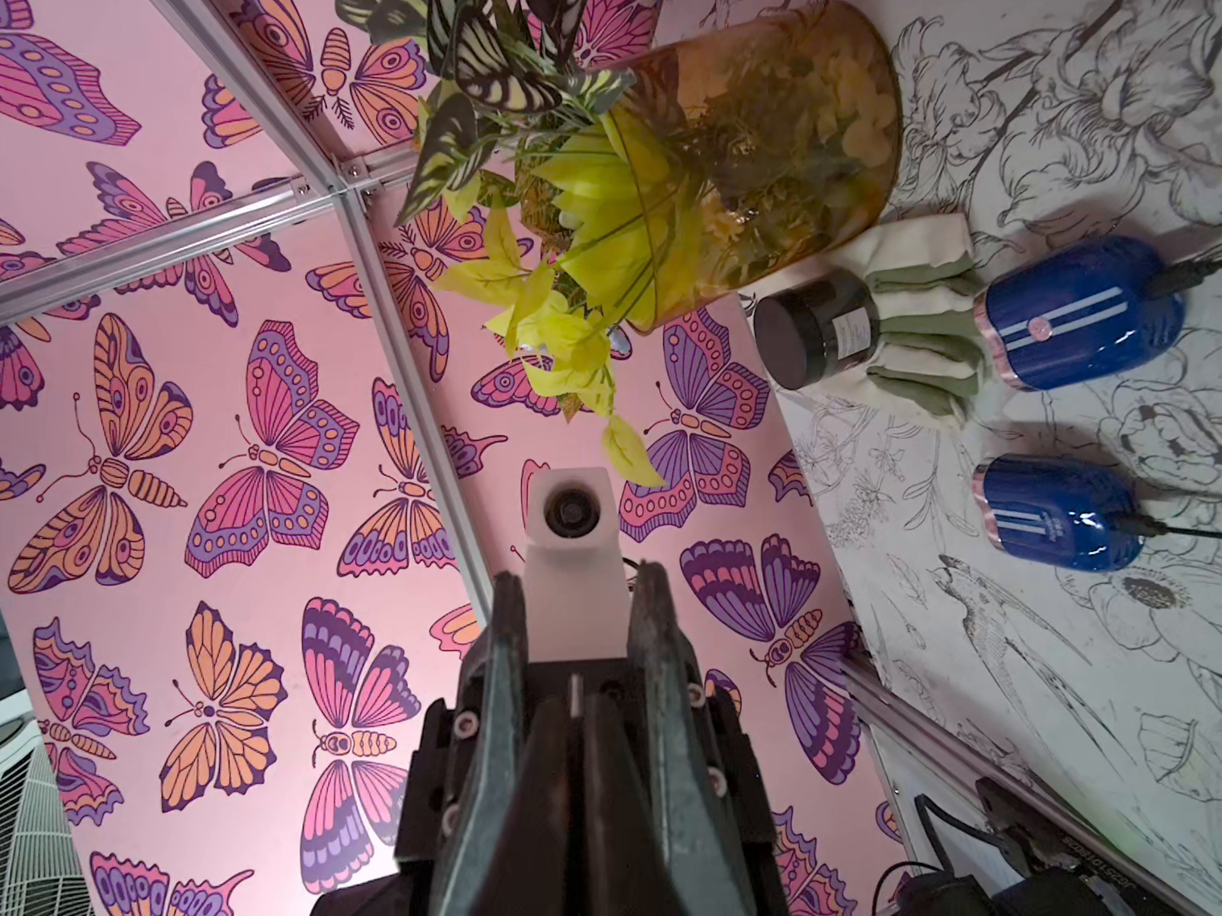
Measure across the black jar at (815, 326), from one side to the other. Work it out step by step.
Real size ≈ 6.3 cm
Edge pixels: (800, 285), (834, 373)
Apparent size = √((834 − 800)² + (373 − 285)²) = 94 px
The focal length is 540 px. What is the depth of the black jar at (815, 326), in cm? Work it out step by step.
Depth = focal length × real size / apparent size = 540 × 6.3 / 94 = 36.2 cm
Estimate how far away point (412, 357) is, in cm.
66.2
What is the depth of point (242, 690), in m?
0.663
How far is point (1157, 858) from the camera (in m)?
0.323
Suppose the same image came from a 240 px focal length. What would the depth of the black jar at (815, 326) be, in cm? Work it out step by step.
Depth = focal length × real size / apparent size = 240 × 6.3 / 94 = 16.1 cm
